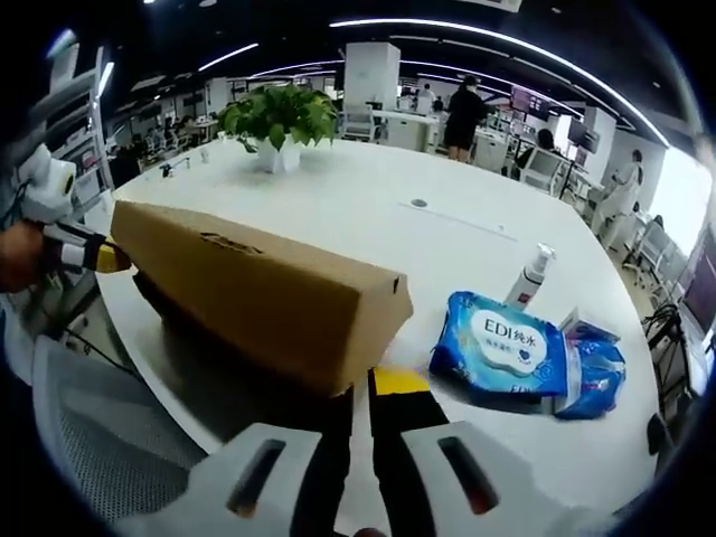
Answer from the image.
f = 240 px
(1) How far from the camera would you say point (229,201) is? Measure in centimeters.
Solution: ~52.9 centimeters.
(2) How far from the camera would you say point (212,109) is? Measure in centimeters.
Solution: ~438.2 centimeters.
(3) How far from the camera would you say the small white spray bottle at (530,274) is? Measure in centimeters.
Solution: ~23.1 centimeters.
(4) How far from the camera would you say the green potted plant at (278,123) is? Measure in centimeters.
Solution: ~54.0 centimeters.
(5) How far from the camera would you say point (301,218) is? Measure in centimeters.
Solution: ~46.3 centimeters.
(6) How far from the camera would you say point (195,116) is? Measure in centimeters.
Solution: ~419.4 centimeters.
